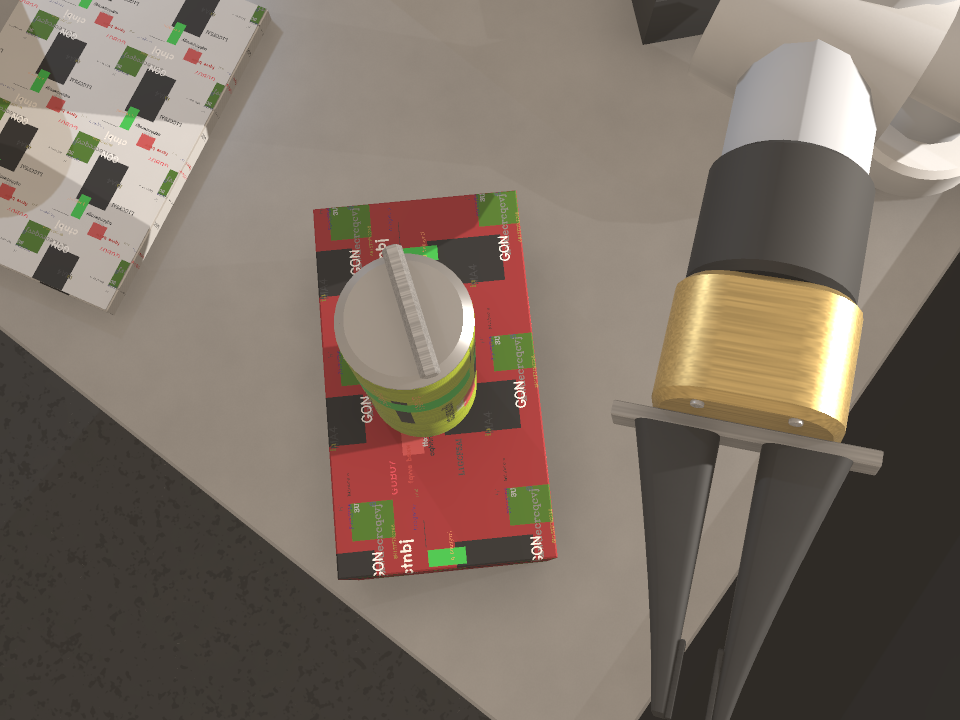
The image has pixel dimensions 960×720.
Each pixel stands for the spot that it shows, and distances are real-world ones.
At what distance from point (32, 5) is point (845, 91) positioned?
505 mm

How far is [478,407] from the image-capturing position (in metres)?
0.507

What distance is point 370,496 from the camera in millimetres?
498

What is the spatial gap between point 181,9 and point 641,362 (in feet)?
1.187

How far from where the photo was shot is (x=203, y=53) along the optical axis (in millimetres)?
633

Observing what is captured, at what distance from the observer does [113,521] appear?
1332 millimetres

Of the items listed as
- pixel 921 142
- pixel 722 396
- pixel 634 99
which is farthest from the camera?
pixel 634 99

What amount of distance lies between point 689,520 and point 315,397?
0.295 meters

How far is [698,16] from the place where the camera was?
2.047 feet

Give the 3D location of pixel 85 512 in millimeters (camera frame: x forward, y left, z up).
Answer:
(1334, 518, -200)

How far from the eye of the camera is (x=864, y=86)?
394 mm

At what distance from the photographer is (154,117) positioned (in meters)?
0.624

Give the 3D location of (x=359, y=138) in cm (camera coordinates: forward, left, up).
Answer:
(63.3, 7.5, 13.8)

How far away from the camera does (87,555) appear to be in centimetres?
132.2

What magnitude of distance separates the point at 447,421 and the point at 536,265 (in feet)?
0.566

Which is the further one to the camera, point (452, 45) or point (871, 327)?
point (452, 45)

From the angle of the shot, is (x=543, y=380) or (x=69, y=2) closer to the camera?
(x=543, y=380)
